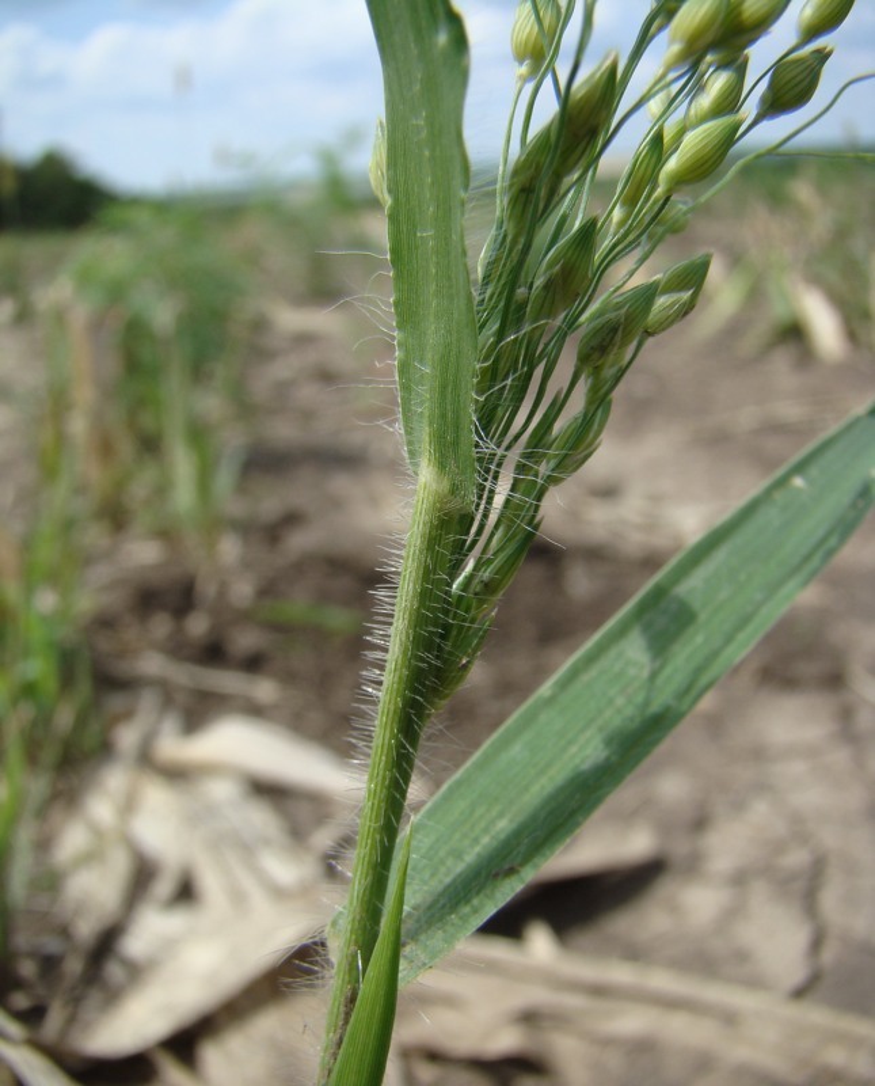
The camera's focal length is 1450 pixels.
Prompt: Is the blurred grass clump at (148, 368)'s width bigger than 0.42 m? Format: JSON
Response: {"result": false}

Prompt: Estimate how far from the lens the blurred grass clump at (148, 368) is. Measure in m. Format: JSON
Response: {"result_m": 1.46}

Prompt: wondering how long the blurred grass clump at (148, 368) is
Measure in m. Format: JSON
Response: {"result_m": 0.32}

